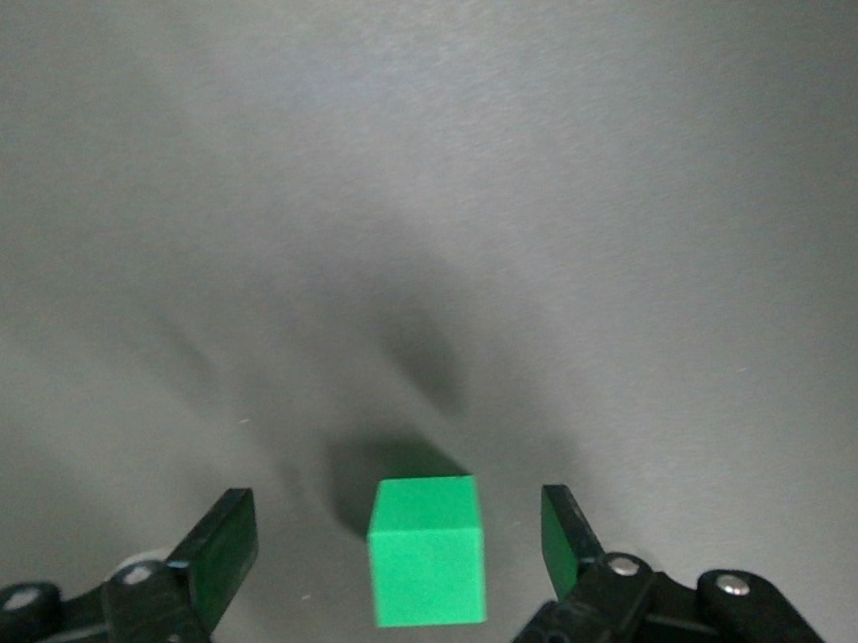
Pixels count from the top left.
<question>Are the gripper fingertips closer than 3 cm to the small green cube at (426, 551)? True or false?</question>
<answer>true</answer>
